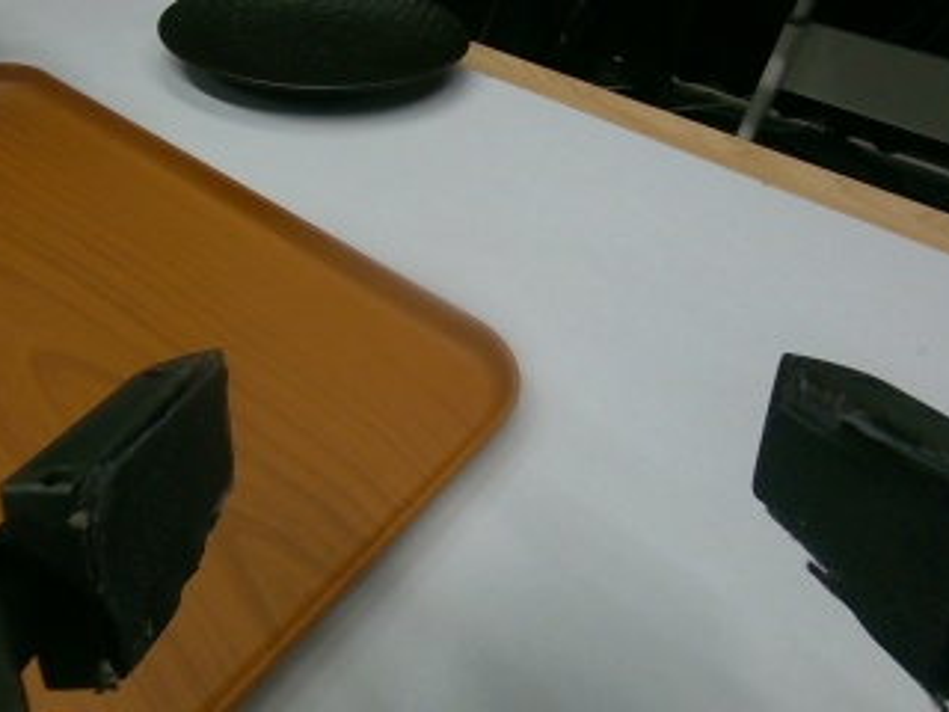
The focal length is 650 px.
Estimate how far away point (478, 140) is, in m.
0.388
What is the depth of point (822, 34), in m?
1.464
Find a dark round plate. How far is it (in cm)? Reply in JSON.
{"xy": [318, 45], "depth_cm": 44.8}
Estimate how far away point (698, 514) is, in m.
0.217
